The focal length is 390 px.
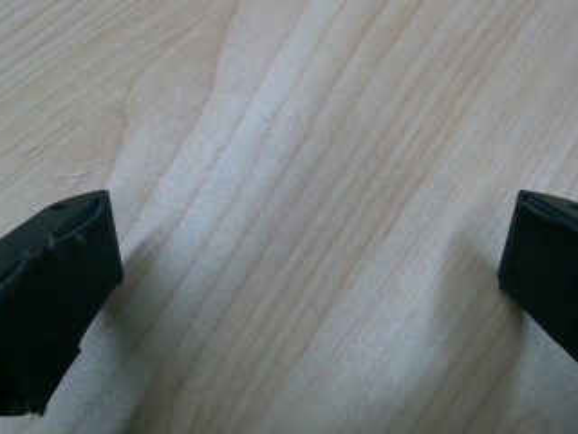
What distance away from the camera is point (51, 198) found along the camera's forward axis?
0.335ft

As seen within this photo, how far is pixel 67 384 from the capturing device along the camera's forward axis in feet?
0.279

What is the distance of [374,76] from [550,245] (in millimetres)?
70

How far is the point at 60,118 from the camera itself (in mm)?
112

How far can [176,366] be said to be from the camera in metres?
0.087

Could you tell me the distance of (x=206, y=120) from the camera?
112mm

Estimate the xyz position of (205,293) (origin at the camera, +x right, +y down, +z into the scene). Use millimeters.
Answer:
(-20, 18, 93)

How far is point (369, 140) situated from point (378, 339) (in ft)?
0.176

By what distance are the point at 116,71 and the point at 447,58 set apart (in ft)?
0.336

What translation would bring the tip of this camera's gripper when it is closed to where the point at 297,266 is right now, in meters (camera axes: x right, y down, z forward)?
(-0.006, 0.010, -0.015)

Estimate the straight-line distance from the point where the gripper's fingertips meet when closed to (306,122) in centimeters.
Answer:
2.9

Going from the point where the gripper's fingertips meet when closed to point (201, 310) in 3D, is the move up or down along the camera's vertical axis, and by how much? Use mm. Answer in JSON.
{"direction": "down", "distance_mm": 20}

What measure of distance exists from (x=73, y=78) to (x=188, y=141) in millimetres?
44

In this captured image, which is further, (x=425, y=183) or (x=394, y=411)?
(x=425, y=183)

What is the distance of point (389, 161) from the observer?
0.108 meters

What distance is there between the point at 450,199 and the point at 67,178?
10.2cm

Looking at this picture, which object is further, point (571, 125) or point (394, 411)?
point (571, 125)

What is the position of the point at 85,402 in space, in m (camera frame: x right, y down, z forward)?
(-0.044, 0.040, 0.084)

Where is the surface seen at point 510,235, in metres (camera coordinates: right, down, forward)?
(0.046, 0.004, 0.083)

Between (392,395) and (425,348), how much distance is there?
13mm

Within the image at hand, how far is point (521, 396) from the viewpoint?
86 mm

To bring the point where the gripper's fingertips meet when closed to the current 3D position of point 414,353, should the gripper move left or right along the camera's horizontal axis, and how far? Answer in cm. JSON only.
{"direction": "right", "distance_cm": 2.1}

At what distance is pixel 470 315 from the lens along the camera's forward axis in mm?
93

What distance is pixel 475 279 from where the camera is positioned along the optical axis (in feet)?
0.315
